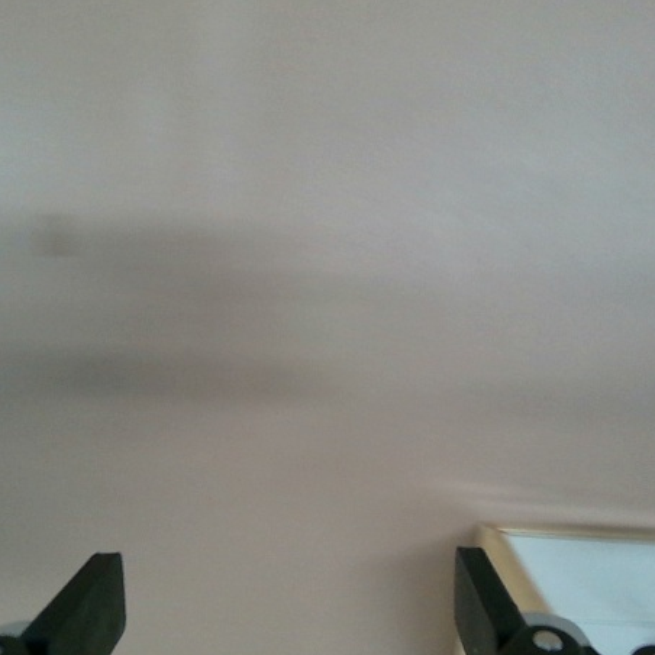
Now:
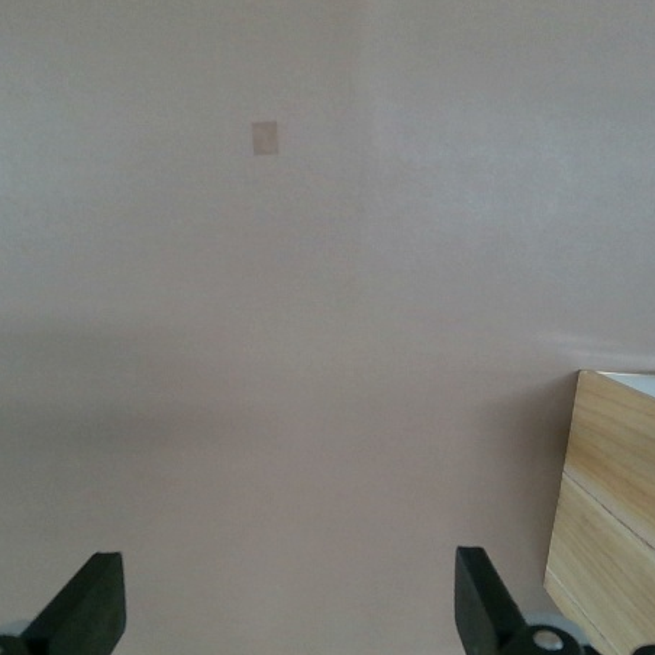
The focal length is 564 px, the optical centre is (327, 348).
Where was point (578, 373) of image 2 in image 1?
[477, 528]
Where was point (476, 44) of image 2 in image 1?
[328, 122]
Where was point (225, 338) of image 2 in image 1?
[12, 495]
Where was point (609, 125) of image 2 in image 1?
[514, 230]
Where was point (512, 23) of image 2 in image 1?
[378, 94]
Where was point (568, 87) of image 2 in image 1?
[459, 180]
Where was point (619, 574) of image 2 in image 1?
out of view
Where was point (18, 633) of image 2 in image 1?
on the gripper
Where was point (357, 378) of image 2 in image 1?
[188, 541]
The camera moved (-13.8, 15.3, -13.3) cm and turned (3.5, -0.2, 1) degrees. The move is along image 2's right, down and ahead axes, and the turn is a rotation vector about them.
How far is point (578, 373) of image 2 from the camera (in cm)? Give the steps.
In image 1: (477, 528)
Lens distortion: small
Without the rotation = (477, 528) rotated by (-3.5, 0.2, -1) degrees = (486, 564)
Disparity in y = 564 - 373 = 191 px
Pixels from centre = 564 - 348 = 216 px
Depth = (focal length * move down - pixels from centre * move ahead) / disparity = (564 * 15.3 - 216 * (-13.3)) / 191 = (8629.2 - (-2872.8)) / 191 = 11502 / 191 = 60.2 cm
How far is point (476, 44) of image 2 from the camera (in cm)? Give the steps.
In image 1: (328, 122)
Lens distortion: small
Without the rotation = (328, 122) rotated by (-3.5, 0.2, -1) degrees = (326, 161)
Disparity in x = 326 - 476 = -150 px
Pixels from centre = 326 - 327 = -1 px
Depth = (focal length * move right - pixels from centre * move ahead) / disparity = (564 * (-13.8) - (-1) * (-13.3)) / (-150) = (-7783.2 - 13.3) / (-150) = -7796.5 / (-150) = 52.0 cm
